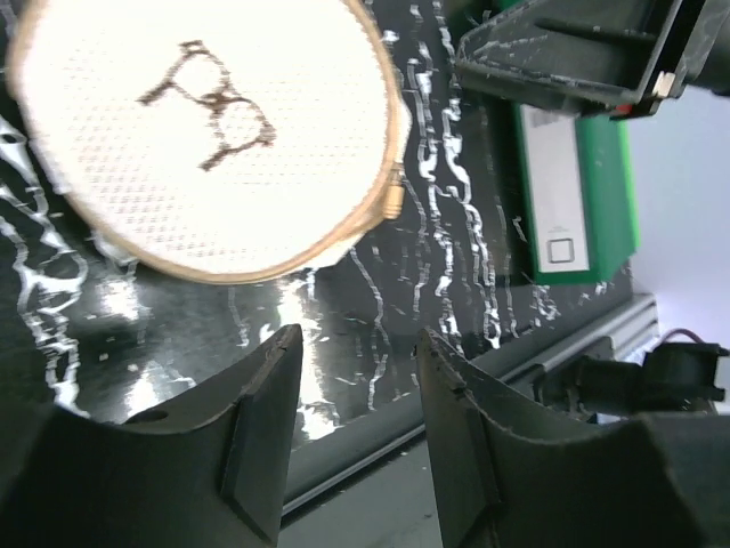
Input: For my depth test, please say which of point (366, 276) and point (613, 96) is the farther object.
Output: point (366, 276)
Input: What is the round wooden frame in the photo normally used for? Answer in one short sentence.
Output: It holds fabric taut while someone embroiders it.
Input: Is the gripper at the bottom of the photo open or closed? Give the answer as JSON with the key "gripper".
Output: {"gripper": "open"}
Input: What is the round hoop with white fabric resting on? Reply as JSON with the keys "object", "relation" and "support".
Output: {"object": "round hoop with white fabric", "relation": "on", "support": "black surface with white marble-like veins"}
